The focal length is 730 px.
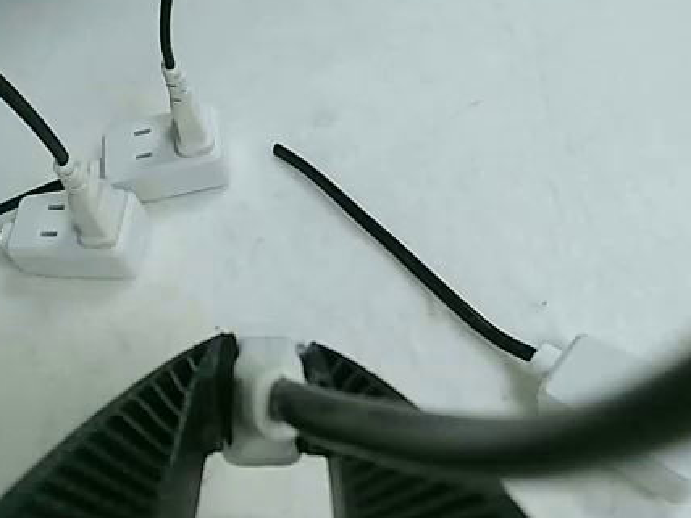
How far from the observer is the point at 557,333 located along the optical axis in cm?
24.8

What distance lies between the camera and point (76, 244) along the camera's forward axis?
261 mm

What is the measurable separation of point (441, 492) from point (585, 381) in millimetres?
145

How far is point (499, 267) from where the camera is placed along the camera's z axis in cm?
26.1

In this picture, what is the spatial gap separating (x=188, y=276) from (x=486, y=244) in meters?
0.111

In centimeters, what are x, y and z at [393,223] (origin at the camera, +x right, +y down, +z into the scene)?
(1.8, -1.3, 27.3)

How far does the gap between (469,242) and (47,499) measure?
19.8cm

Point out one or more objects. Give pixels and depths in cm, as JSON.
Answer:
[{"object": "seated plugs", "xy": [89, 208], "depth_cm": 24.8}, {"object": "outlet sockets", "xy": [49, 246], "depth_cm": 26.2}]

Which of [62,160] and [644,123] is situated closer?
[62,160]

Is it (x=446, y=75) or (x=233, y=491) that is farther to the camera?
(x=446, y=75)

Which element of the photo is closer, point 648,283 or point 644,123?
point 648,283

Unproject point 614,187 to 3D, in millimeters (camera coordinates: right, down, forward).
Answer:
(97, -26, 271)

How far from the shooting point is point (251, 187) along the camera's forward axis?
0.287 m

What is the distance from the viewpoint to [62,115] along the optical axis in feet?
1.035

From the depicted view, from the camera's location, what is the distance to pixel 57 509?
8.8 centimetres

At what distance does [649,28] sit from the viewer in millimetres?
302

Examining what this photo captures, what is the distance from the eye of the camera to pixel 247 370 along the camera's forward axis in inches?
5.00

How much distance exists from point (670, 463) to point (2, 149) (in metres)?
0.280
